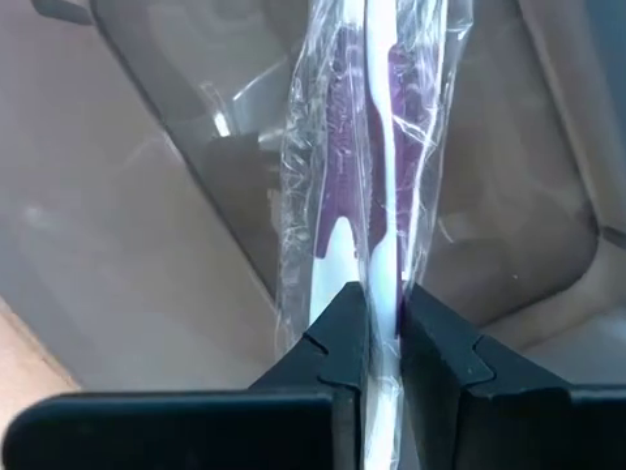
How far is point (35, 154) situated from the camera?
15.2 centimetres

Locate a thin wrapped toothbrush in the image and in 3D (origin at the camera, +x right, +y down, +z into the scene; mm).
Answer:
[372,170], at (14, -15, 99)

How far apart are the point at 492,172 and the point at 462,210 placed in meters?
0.02

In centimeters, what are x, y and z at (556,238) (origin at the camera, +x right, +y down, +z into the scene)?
(8.9, 0.1, 14.8)

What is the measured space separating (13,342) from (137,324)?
0.05m

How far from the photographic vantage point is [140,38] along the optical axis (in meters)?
0.14

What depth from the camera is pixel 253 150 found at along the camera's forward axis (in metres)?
0.15

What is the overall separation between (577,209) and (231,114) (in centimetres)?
12.5

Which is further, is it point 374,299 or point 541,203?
point 541,203

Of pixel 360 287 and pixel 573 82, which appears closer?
pixel 360 287

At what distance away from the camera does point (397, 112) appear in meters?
0.09

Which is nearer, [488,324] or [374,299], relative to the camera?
[374,299]

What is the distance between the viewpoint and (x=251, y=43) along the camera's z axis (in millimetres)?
137

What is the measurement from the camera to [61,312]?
0.557 ft

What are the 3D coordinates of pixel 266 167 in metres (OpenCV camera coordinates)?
(-0.016, -0.023, 0.149)

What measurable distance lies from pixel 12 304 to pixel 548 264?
20.2cm

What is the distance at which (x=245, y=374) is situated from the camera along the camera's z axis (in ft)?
0.57

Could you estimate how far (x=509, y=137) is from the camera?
0.458 feet
